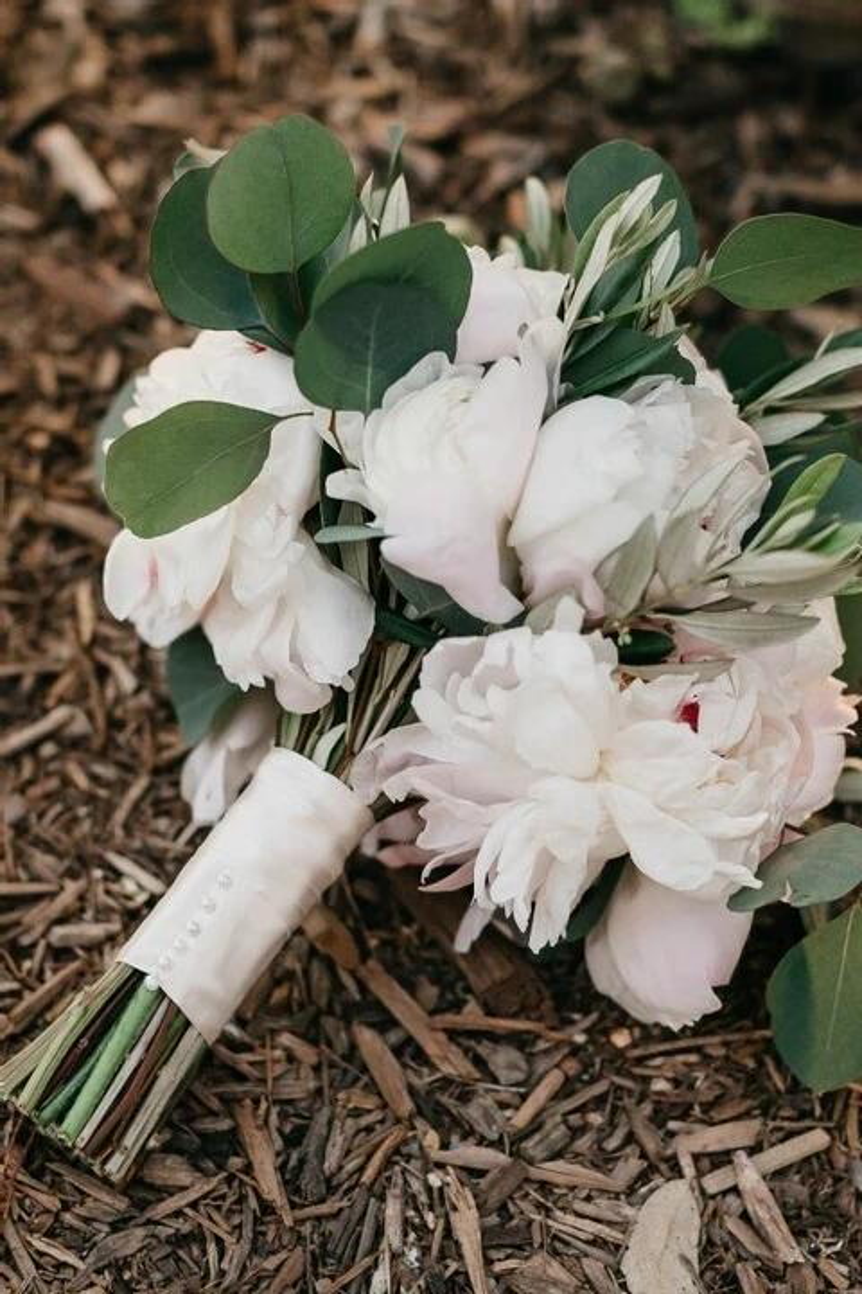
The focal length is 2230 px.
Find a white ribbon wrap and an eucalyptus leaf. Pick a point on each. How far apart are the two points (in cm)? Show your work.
White ribbon wrap: at (248, 886), depth ≈ 76.5 cm
Eucalyptus leaf: at (185, 464), depth ≈ 73.5 cm
Offset across the image ≈ 14.3 cm
Depth offset = 76.5 − 73.5 = 3.0 cm
Straight-line distance = √(offset across the image² + depth offset²) = √(14.3² + 3.0²) = 14.6 cm
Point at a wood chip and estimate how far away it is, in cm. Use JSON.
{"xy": [771, 1160], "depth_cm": 79.8}
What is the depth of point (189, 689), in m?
0.84
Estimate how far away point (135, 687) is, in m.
0.93
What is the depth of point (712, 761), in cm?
70.3
